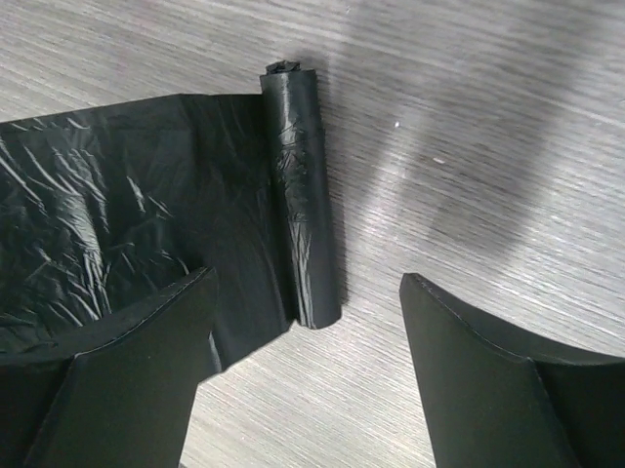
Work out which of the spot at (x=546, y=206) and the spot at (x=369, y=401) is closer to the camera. the spot at (x=546, y=206)
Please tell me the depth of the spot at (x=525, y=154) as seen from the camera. 13.8 cm
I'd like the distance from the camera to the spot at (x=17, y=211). 11.3 cm
